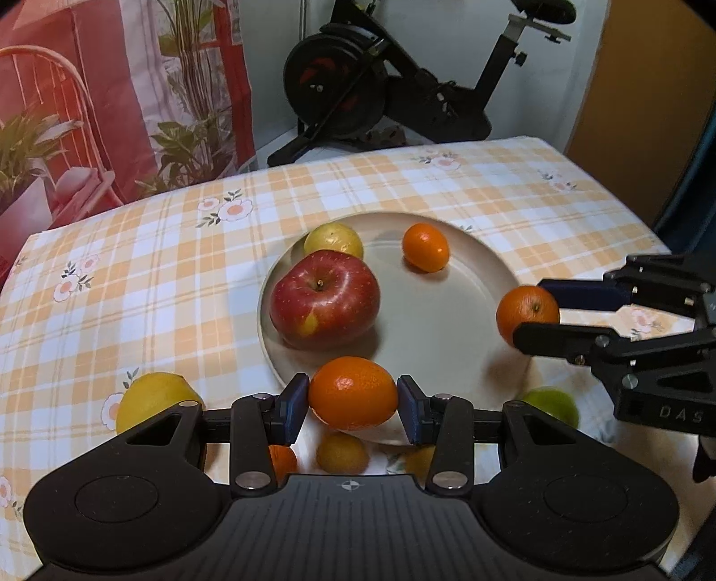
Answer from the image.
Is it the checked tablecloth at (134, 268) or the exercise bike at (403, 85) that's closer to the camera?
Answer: The checked tablecloth
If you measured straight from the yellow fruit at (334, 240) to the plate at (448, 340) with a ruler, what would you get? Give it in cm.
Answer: 11.0 cm
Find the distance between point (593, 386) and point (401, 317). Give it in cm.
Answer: 17.2 cm
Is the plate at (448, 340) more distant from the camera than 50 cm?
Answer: No
